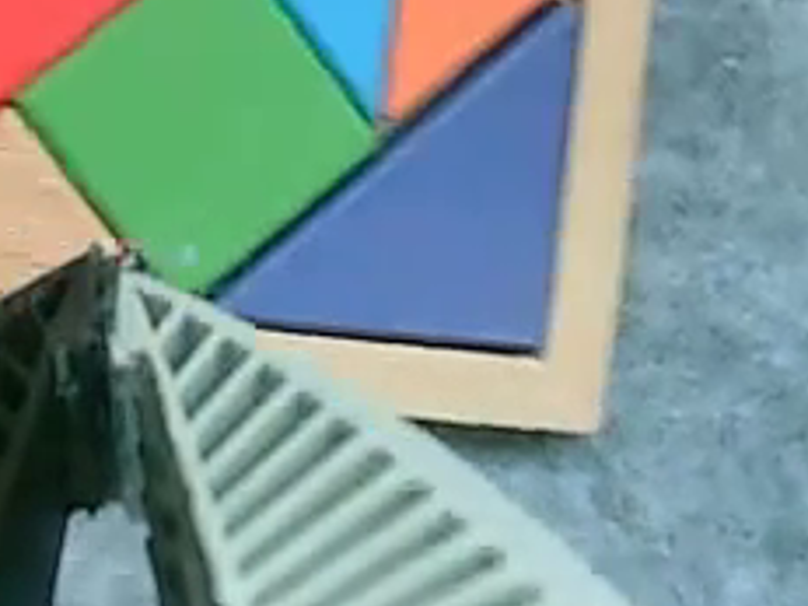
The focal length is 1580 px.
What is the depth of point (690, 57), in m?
0.228
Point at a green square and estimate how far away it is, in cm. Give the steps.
Pixel: (194, 120)
Opposite edges: (116, 18), (286, 227)
Apparent span = sqrt((286 - 116)^2 + (227 - 18)^2) = 269 px
Real span ≈ 3.5 cm
Depth = focal length * real span / apparent span = 1580 * 3.5 / 269 = 20.6 cm
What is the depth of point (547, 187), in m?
0.216
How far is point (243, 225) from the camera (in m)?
0.205
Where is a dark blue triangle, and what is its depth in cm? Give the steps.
Pixel: (435, 243)
Opposite edges: (388, 146), (544, 326)
Apparent span = sqrt((544 - 388)^2 + (326 - 146)^2) = 238 px
Real span ≈ 3.4 cm
Depth = focal length * real span / apparent span = 1580 * 3.4 / 238 = 22.6 cm
